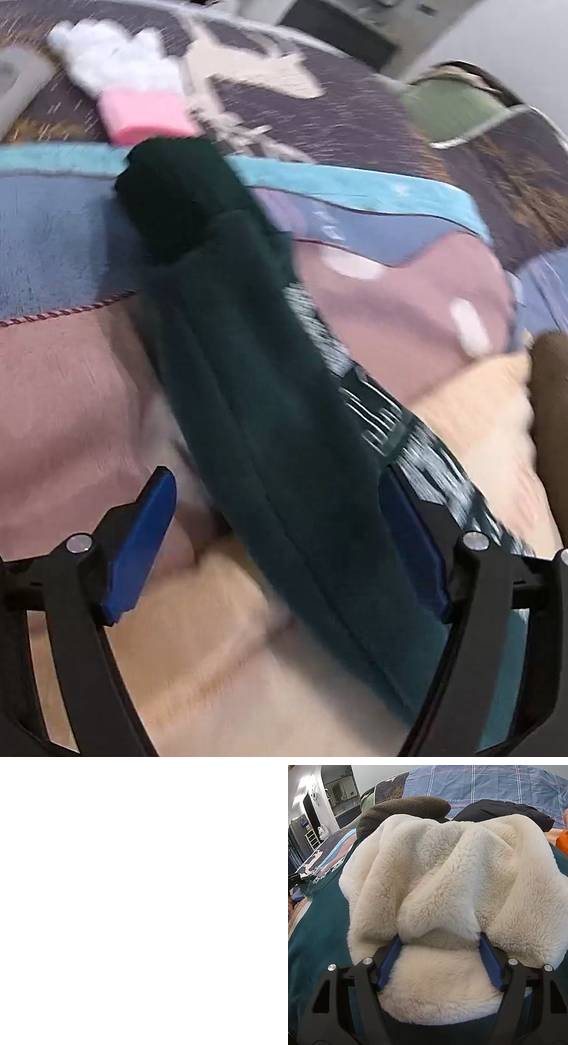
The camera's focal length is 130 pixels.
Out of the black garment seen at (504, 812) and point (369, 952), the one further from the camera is the black garment seen at (504, 812).
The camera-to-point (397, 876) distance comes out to 0.104 m.
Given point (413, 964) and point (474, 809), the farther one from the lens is point (474, 809).
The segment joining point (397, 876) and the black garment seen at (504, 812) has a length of 0.272 m.
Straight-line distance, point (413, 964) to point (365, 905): 0.056 m.
